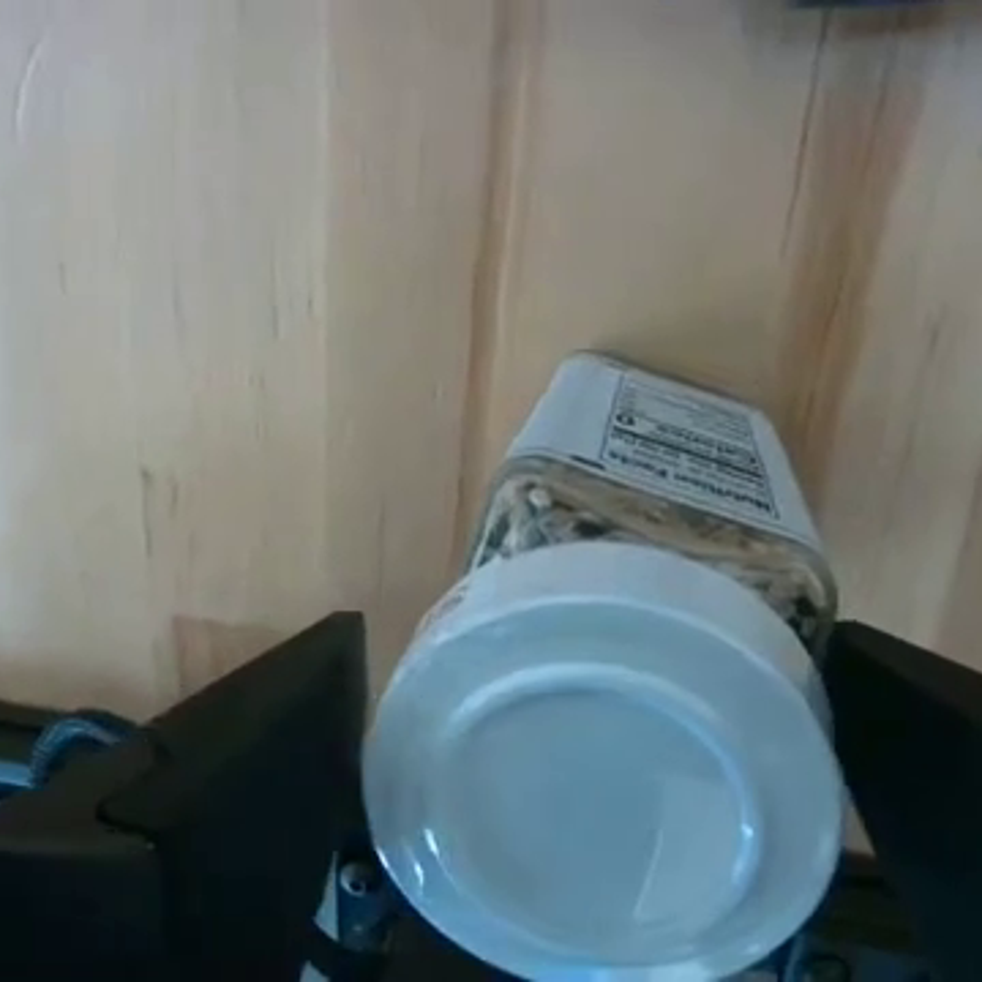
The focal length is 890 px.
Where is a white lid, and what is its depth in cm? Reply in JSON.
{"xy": [601, 776], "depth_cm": 7.9}
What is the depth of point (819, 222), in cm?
13.8
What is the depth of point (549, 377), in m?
0.152
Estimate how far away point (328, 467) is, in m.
0.163
